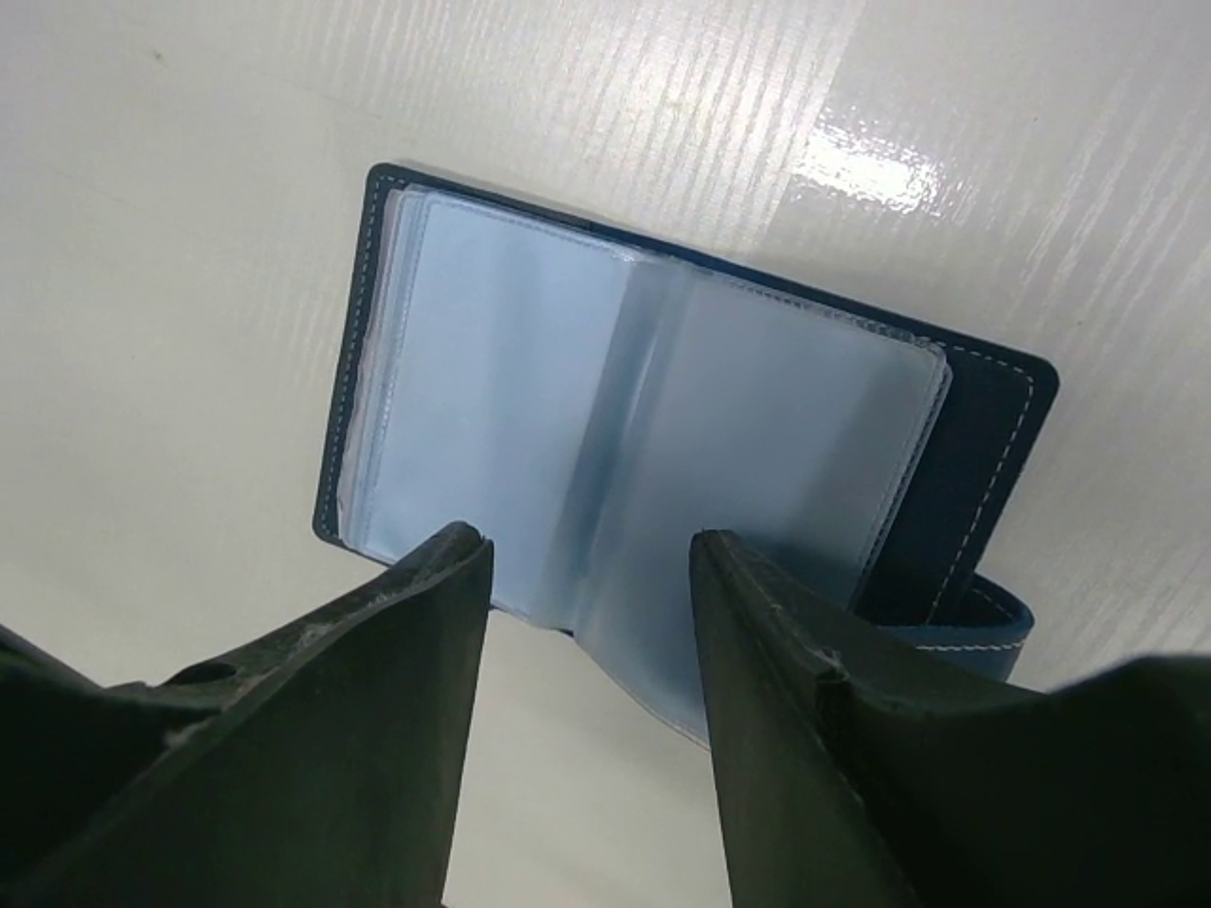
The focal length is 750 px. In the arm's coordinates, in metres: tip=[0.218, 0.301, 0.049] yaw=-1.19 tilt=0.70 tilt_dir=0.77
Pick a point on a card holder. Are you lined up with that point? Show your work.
Card holder: at (644, 417)
Spot straight below the gripper: (634, 509)
Gap right in the picture: about 0.001 m
Gap up in the picture: about 0.022 m
Picture right, in the arm's axes = (cos(yaw), sin(yaw)) = (cos(-1.19), sin(-1.19)) = (0.372, -0.928)
Picture up, in the arm's axes = (-sin(yaw), cos(yaw)) = (0.928, 0.372)
Move = gap right * picture right + gap up * picture up = 0.001 * (0.372, -0.928) + 0.022 * (0.928, 0.372) = (0.021, 0.007) m
Target = tip + move = (0.218, 0.301) + (0.021, 0.007) = (0.239, 0.308) m
Distance to move = sqrt(0.021^2 + 0.007^2) = 0.022 m
Lined up (within 0.02 m)? 0.022 >= 0.02, so no
